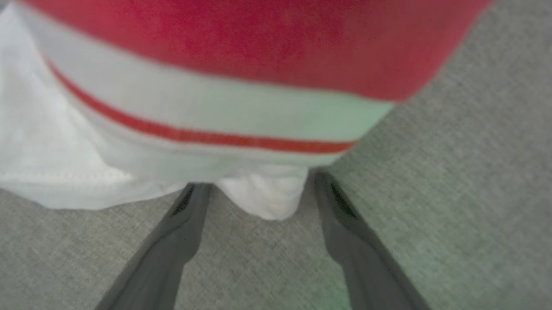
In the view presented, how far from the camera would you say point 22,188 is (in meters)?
0.08

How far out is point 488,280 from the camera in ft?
0.31

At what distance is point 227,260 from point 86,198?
53mm

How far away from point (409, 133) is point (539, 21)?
0.06 metres

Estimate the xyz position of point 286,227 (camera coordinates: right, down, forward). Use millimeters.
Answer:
(4, 25, 91)

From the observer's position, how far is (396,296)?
0.06 m

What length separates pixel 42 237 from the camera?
0.09 meters

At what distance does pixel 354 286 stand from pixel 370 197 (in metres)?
0.03

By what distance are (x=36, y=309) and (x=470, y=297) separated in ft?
0.55

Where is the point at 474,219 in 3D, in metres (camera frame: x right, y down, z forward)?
(0.067, 0.022, 0.092)

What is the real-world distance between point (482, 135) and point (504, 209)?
27mm

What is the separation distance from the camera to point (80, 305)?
3.74 inches

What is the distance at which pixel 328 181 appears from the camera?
89mm

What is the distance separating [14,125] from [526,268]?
0.18 meters

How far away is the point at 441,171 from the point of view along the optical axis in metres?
0.09

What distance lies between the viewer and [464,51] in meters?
0.09

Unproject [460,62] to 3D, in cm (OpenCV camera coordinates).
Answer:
(5.9, -3.0, 8.8)

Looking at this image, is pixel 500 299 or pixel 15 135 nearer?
pixel 15 135

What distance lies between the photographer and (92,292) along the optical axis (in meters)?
0.09
